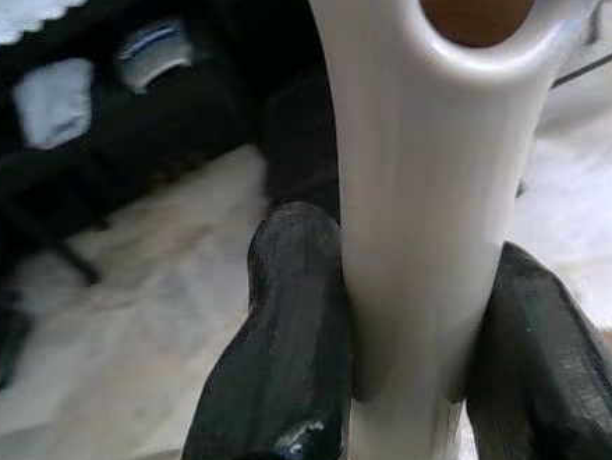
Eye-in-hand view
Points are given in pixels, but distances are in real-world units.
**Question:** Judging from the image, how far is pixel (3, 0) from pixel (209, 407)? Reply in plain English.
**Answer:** roughly 134.1 centimetres

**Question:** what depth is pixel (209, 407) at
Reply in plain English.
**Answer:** 6.6 centimetres or so.

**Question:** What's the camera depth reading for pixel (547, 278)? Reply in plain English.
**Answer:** The depth is 7.6 centimetres.

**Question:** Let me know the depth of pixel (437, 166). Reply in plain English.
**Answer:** Pixel (437, 166) sits about 5.9 centimetres away.

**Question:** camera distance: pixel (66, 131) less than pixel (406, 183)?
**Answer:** no

